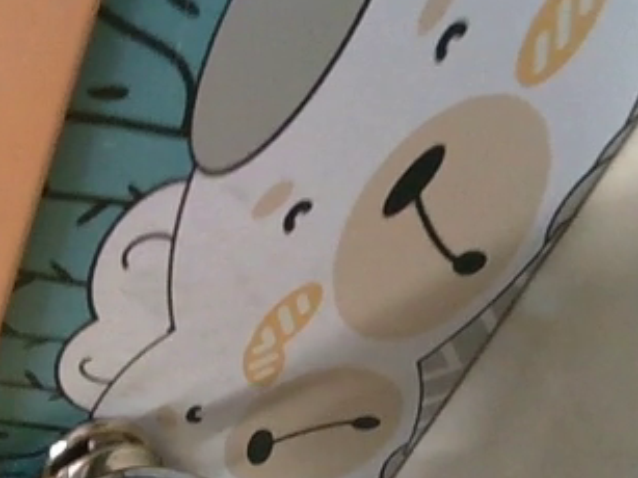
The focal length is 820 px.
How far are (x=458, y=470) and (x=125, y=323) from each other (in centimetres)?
4.7

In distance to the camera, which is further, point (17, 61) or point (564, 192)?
point (564, 192)

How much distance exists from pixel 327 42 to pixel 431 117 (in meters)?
0.015

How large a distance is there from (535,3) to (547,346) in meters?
0.038

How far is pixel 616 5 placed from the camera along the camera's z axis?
83 mm

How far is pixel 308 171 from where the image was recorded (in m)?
0.083

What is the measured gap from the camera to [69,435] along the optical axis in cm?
9.1

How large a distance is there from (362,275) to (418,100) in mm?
21

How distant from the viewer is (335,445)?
0.360 ft

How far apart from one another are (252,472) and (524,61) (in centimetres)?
6.1

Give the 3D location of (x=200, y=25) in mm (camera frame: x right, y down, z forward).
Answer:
(-10, -18, 71)

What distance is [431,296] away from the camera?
0.098 m

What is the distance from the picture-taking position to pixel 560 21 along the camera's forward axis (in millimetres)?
83

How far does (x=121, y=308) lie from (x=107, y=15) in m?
0.031

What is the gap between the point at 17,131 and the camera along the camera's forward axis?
0.224 feet

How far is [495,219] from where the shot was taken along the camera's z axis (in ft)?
0.310

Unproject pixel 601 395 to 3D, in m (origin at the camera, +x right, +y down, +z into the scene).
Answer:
(0.029, 0.016, 0.087)

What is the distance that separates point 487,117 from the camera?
0.284 ft

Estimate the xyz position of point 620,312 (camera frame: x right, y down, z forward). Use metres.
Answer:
(0.031, 0.008, 0.087)
